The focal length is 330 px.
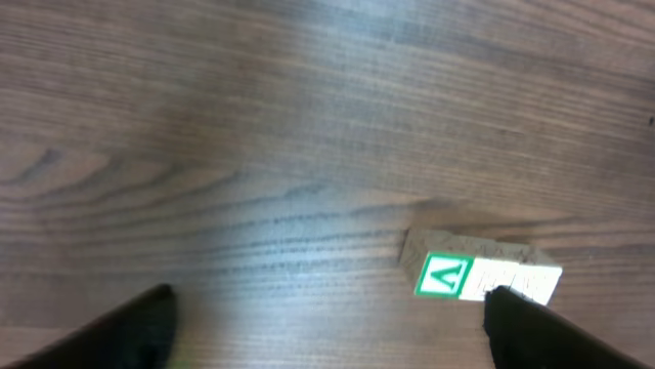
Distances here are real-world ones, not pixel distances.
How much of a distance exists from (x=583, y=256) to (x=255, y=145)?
0.245 metres

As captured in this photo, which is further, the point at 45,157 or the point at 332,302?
the point at 332,302

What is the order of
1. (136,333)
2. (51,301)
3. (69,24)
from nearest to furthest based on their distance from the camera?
1. (136,333)
2. (69,24)
3. (51,301)

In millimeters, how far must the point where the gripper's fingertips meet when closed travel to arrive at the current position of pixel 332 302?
143

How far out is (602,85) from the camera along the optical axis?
0.632 feet

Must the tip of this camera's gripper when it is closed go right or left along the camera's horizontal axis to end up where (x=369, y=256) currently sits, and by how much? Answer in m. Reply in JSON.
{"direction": "right", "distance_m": 0.028}

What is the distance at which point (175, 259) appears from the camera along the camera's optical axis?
20.4 centimetres

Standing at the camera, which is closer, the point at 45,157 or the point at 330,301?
the point at 45,157

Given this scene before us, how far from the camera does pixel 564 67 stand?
0.186 m

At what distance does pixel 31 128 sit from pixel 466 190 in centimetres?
24.3

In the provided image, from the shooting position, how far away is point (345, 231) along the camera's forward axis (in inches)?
8.25

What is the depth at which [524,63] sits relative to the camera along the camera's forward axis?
7.20 inches

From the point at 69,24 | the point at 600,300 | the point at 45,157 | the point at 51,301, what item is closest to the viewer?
the point at 69,24

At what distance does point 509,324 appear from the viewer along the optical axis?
0.268ft

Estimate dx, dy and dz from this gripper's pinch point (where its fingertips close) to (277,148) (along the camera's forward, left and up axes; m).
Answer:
(0.090, 0.028, 0.054)

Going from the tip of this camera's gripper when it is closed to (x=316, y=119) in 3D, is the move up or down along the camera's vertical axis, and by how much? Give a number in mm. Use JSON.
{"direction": "up", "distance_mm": 70}

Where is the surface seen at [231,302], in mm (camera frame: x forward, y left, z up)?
(220, 65, -78)

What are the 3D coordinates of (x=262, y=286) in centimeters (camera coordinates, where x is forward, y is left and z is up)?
(21.8, 4.4, -6.6)

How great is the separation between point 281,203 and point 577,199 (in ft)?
0.642

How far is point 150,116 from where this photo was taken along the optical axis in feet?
0.562

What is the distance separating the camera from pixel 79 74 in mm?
160

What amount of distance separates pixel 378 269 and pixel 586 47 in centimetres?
17.8

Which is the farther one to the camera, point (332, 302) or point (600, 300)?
point (600, 300)

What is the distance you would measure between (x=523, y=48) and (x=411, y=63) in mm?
63

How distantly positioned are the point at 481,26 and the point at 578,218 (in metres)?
0.150

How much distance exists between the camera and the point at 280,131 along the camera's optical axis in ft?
0.597

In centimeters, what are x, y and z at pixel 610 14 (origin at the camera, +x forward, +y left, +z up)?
(17.8, -15.2, 9.2)
